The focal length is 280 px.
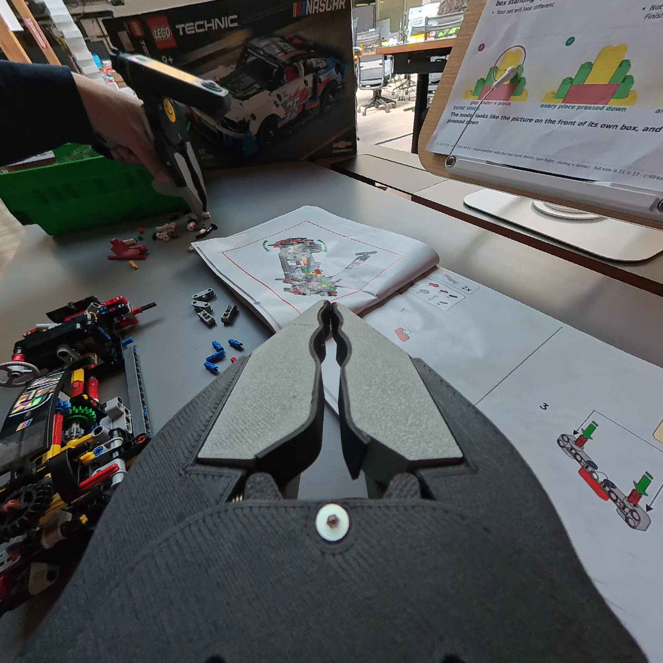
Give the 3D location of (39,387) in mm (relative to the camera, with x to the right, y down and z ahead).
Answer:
(-186, 36, 177)

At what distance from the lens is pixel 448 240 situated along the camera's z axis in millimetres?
344

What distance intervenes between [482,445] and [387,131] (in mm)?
4501

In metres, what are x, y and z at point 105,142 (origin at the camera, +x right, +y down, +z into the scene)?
(-0.308, -0.257, 0.379)

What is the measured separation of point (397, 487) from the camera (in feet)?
0.191

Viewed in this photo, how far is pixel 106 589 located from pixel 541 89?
1.401 ft

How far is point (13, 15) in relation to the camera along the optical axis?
125.96 inches

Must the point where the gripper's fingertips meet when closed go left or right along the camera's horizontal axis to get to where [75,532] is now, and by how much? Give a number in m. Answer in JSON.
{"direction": "left", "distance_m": 0.127}

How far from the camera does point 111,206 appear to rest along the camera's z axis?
0.485 metres

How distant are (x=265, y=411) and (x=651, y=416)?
235 mm

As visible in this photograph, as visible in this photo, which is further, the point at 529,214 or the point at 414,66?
the point at 414,66

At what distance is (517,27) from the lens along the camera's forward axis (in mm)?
278

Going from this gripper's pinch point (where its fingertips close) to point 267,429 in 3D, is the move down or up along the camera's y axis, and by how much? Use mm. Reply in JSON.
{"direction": "down", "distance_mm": 39}

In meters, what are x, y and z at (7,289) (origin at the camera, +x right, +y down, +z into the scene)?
(-0.444, -0.057, 0.381)

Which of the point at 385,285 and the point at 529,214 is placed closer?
the point at 385,285

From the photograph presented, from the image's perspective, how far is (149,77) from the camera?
0.331 metres

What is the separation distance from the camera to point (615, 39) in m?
0.231

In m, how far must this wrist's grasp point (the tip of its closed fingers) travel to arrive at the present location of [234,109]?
0.680

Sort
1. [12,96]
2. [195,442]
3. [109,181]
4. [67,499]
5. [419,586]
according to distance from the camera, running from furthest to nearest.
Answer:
[109,181], [12,96], [67,499], [195,442], [419,586]

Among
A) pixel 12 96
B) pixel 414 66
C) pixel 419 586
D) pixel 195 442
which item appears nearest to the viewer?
pixel 419 586

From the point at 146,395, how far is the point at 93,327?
2.79 inches

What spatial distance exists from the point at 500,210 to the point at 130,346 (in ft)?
1.557

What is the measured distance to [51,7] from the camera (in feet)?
9.071

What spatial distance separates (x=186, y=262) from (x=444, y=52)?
2.185 m

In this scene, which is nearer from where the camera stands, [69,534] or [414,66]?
[69,534]

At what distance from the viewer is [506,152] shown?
0.289 meters

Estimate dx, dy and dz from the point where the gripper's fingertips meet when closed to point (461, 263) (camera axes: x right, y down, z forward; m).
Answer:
(0.144, -0.062, 0.155)
